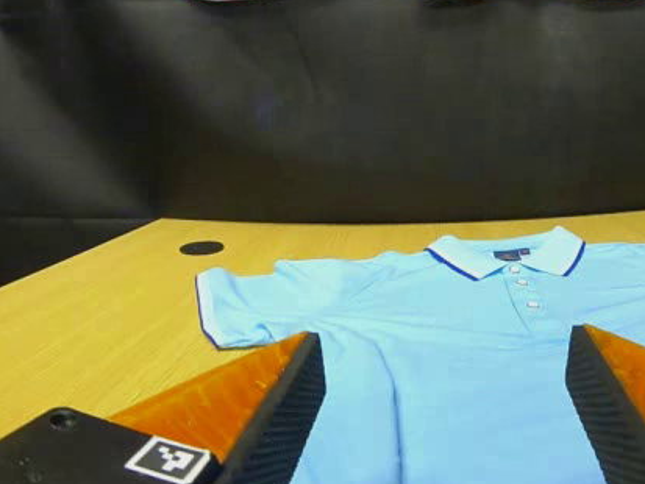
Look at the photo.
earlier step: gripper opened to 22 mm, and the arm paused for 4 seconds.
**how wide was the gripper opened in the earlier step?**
the gripper was opened to 22 mm.

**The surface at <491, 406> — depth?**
0.239 metres

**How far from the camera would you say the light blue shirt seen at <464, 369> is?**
0.279 metres

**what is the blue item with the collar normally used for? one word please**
wearing

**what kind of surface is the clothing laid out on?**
it's laid out on a light wood-look table.

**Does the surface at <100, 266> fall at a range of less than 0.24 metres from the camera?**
no

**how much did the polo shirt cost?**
i can't tell the price of the shirt from this photo.

